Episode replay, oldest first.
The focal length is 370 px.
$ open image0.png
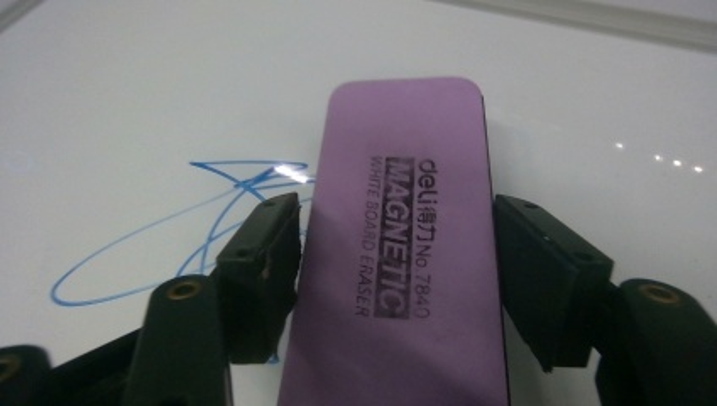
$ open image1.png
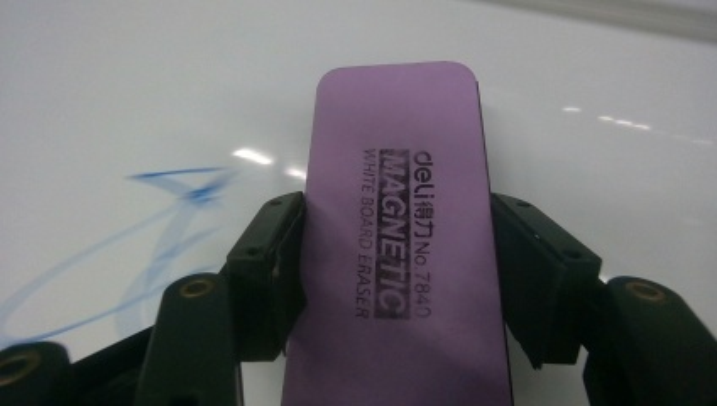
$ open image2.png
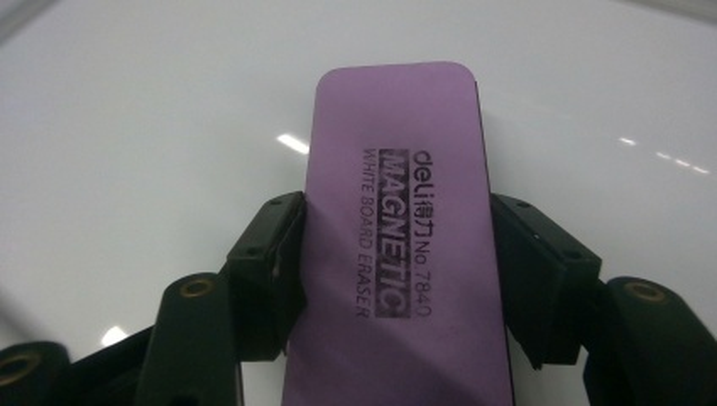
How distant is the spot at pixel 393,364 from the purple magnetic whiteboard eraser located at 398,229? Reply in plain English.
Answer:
I'd say 0.029 m.
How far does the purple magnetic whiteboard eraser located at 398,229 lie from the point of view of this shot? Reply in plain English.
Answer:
Roughly 0.085 m.
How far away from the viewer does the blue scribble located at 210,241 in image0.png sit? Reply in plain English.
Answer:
That's 0.139 m.
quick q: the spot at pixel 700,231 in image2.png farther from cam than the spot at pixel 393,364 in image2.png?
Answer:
Yes.
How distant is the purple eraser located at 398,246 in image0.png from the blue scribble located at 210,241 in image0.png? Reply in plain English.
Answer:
They're about 0.084 m apart.
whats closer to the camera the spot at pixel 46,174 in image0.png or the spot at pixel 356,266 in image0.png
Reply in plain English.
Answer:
Pretty sure it's the spot at pixel 356,266 in image0.png.
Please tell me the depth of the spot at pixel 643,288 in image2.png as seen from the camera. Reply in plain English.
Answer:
The depth is 0.064 m.
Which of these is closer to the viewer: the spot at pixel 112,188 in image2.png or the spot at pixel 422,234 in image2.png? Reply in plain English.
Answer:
The spot at pixel 422,234 in image2.png is the nearer one.
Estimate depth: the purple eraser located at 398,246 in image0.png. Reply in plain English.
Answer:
The purple eraser located at 398,246 in image0.png sits about 0.085 m away.
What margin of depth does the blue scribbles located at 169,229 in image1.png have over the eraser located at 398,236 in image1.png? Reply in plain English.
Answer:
It's 0.050 m deeper.
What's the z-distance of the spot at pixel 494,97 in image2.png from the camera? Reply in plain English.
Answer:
Close to 0.146 m.
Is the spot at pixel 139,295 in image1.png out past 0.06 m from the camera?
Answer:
Yes.
